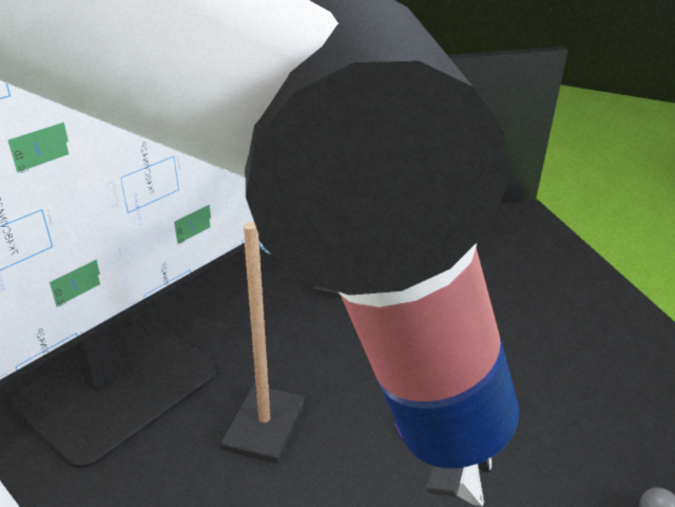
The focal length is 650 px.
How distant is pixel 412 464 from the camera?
0.782 m

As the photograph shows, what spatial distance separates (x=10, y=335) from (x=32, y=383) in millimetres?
182

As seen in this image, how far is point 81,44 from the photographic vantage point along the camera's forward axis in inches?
8.49

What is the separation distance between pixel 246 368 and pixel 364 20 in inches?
28.18

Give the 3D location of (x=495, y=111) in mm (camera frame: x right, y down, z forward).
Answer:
(292, -262, 1197)

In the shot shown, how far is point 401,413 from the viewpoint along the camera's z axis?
0.358 m

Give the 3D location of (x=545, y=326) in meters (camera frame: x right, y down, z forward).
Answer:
(0.321, 0.113, 0.992)

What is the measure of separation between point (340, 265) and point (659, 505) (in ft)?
2.013

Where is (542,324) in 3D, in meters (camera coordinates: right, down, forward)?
(0.317, 0.110, 0.996)

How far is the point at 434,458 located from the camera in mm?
370

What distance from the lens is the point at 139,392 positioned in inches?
33.96

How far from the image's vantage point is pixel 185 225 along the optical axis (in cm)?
85.6

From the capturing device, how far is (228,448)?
0.791m

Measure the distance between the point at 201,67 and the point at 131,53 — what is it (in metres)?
0.023

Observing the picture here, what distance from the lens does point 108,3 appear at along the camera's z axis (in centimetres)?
21.2

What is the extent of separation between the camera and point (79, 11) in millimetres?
211

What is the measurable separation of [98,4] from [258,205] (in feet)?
0.273

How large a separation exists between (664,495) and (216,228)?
635 millimetres
